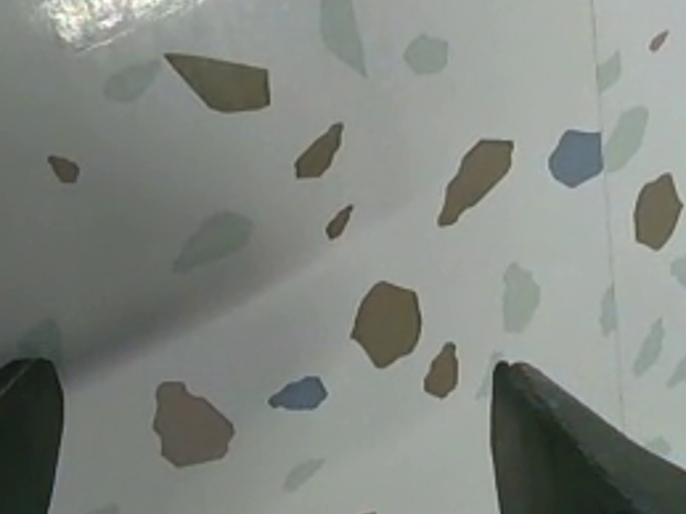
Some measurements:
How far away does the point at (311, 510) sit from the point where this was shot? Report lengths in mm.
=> approx. 198 millimeters
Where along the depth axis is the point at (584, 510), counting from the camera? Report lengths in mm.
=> approx. 99 millimeters
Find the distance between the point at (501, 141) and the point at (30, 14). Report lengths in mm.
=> approx. 90 millimeters
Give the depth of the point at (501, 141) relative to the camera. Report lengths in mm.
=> approx. 186 millimeters
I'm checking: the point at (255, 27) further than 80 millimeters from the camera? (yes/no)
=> yes
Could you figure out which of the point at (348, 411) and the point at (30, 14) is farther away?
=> the point at (348, 411)
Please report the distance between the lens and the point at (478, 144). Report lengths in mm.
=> approx. 183 millimeters
